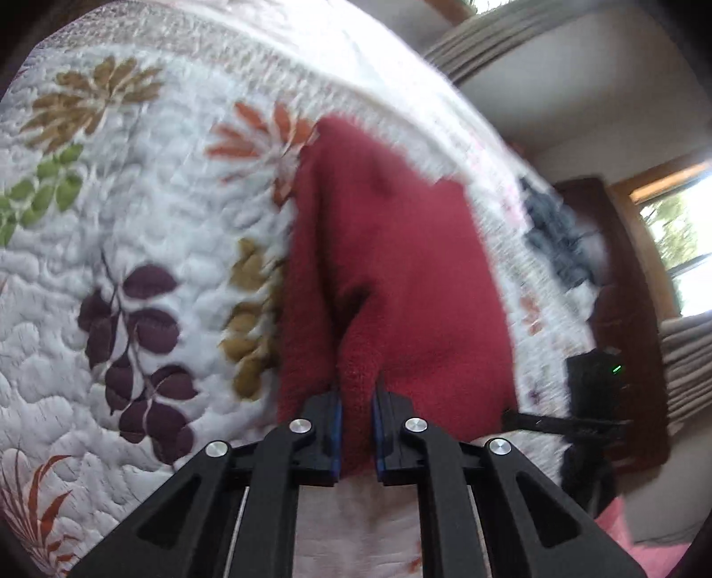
In the real scene, the spot at [239, 379] and the spot at [382, 218] are separated by 13 centimeters, point to point.
In the real scene, the spot at [132, 291] and the spot at [516, 315] are separated by 57 centimeters, point to point.
In the real scene, the spot at [359, 177] and the spot at [378, 490] are separated by 23 centimeters, point to point.
The spot at [132, 291] is at a depth of 9 centimeters.
Between the spot at [541, 194] and the spot at [359, 177], the lens is nearest to the spot at [359, 177].
The image puts the spot at [516, 315] at a depth of 48 centimeters.
From the lens, the spot at [382, 218] is about 17 centimeters away.
